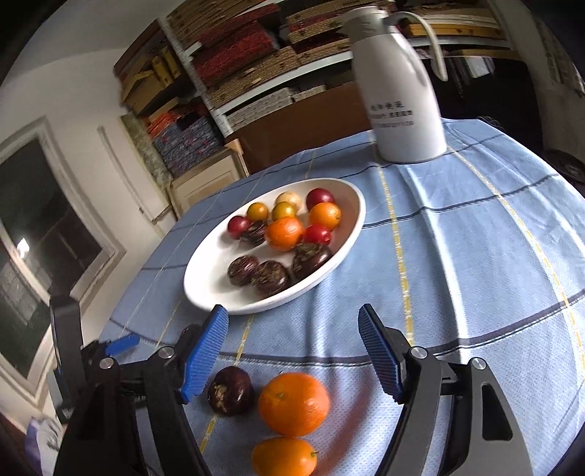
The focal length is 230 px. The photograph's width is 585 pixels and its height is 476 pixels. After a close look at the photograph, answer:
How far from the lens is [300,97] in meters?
1.005

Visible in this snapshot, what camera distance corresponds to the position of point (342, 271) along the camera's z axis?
0.744 feet

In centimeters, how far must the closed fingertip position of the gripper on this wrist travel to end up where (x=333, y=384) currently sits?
7.0

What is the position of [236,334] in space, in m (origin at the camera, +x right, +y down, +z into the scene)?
(-0.061, 0.090, 0.221)

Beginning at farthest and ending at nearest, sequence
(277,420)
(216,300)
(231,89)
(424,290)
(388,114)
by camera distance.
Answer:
(231,89), (388,114), (216,300), (424,290), (277,420)

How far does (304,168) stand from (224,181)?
0.886 meters

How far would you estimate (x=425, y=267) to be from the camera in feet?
0.596

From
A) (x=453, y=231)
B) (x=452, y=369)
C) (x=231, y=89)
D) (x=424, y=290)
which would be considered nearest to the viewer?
(x=452, y=369)

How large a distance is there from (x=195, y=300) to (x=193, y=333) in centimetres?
15.5

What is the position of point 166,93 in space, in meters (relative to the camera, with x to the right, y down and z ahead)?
(-0.875, -1.074, 1.085)

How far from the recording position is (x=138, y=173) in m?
1.215

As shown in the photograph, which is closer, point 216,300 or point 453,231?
point 453,231

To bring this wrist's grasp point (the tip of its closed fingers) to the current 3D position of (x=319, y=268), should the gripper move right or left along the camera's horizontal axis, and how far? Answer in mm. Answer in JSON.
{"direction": "right", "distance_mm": 21}

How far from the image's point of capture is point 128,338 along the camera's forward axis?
231 millimetres

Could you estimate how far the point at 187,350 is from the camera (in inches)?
2.95

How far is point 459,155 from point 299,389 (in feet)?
1.358

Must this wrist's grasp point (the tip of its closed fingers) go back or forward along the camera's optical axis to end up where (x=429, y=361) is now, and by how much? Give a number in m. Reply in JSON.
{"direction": "back", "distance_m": 0.065}

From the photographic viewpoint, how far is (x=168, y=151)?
1.343 meters

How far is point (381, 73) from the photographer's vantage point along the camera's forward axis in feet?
0.840

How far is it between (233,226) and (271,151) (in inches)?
38.36

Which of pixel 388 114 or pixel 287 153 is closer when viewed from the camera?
pixel 388 114

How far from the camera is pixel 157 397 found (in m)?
0.049

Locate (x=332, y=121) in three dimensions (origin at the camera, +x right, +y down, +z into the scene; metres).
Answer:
(0.197, -0.653, 1.006)

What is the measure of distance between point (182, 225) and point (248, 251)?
0.408 m

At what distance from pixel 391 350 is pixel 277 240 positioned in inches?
7.70

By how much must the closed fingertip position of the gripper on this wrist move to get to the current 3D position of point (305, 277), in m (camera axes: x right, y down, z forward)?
(0.009, -0.011, 0.075)

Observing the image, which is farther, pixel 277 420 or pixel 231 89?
pixel 231 89
